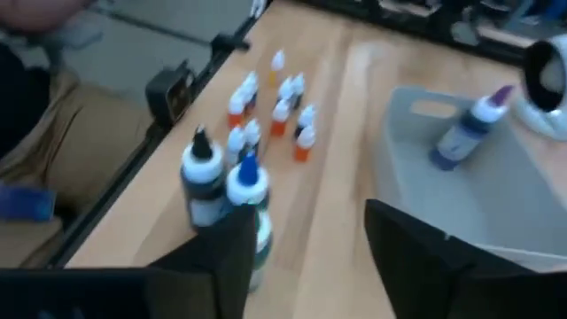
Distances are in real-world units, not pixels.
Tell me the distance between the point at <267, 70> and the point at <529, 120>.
about 0.433 m

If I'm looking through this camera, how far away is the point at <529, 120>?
about 0.465 m

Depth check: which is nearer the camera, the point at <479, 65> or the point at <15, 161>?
the point at <15, 161>

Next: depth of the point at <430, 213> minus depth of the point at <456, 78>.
about -0.209 m

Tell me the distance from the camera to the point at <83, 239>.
about 0.243 m

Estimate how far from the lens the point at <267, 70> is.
about 0.444 m

